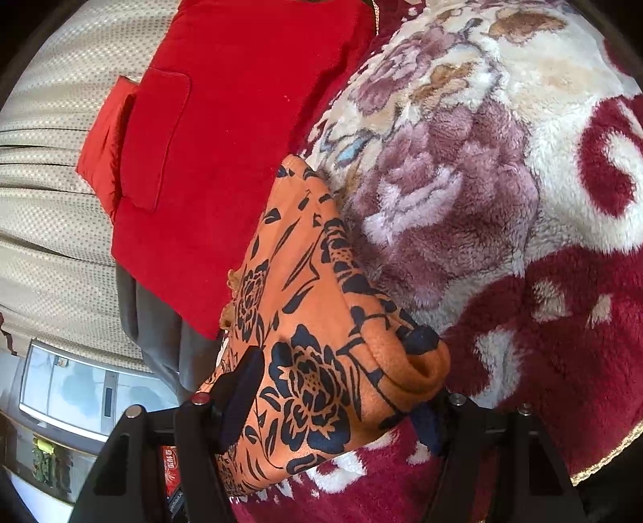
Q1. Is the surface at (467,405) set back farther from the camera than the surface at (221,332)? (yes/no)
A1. no

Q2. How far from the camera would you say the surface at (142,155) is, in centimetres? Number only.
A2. 45.5

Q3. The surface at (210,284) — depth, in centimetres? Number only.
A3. 57.3

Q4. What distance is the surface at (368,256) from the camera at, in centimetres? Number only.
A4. 14.9

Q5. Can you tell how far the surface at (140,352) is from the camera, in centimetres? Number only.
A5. 111.6

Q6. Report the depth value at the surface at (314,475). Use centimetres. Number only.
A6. 13.2

